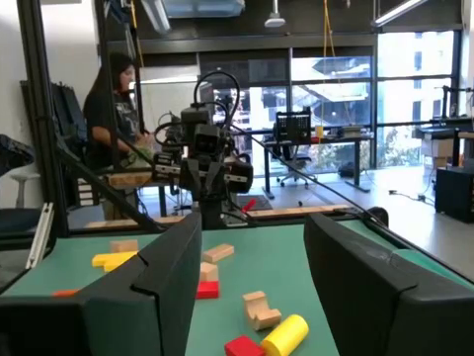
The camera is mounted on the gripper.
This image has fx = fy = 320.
**Approaching the red block @ column 208, row 287 to sweep it over to the yellow bar @ column 287, row 335: come at it from the left or right, in camera terms?**
Left

**If you tore the picture into two strips with a vertical tear separating the red block @ column 208, row 287 from the yellow bar @ column 287, row 335, which strip would the red block @ column 208, row 287 be on, the right or left strip?**
Left

